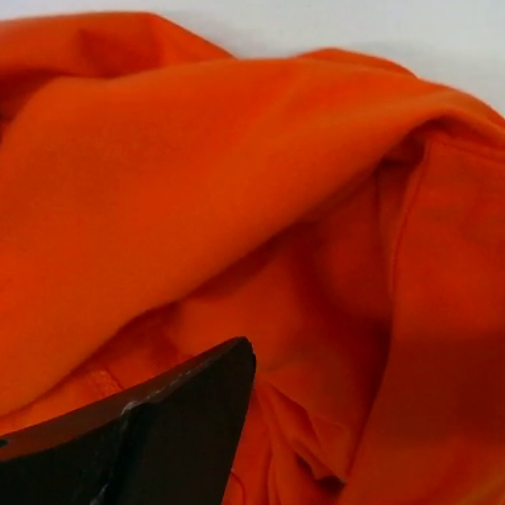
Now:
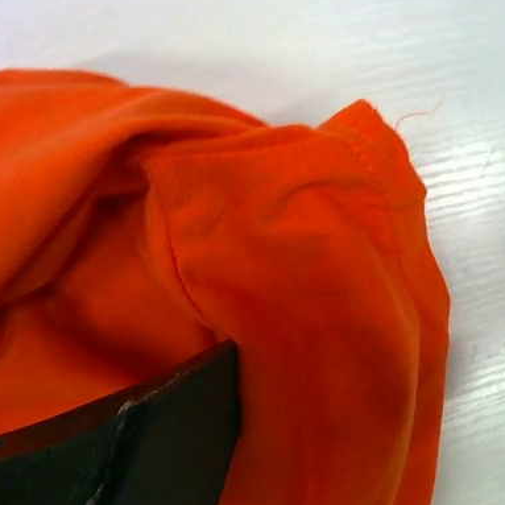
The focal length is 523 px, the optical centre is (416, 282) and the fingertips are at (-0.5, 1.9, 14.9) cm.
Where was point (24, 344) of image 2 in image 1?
[277, 266]
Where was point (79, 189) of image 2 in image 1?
[381, 152]
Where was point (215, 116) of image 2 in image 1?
[497, 126]
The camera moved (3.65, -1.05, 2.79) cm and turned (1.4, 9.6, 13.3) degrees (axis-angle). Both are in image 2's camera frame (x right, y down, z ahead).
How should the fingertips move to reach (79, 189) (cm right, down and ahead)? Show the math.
In image 1: (381, 152)
Lens distortion: small
Corrected for the turn = (381, 152) rotated by (-1.4, -9.6, -13.3) degrees = (264, 184)
Disparity in x = 264 − 79 = 185 px
Pixels from centre = 264 − 416 = -152 px
Depth = (focal length × move right − pixels from centre × move ahead) ÷ disparity = (523 × 3.65 − (-152) × 2.79) ÷ 185 = (1908.95 − (-424.08)) ÷ 185 = 2333.03 ÷ 185 = 12.6 cm
Right of the camera = (x − centre x) × depth ÷ focal length = (79 − 416) × 12.6 ÷ 523 = -8.1 cm
Down from the camera = (y − centre y) × depth ÷ focal length = (189 − 282) × 12.6 ÷ 523 = -2.2 cm
From the fingertips = (right, down, depth) − fingertips = (-8.1, -2.2, 12.6) − (-0.5, 1.9, 14.9) = (-7.6, -4.1, -2.3) cm
Between the fingers? no
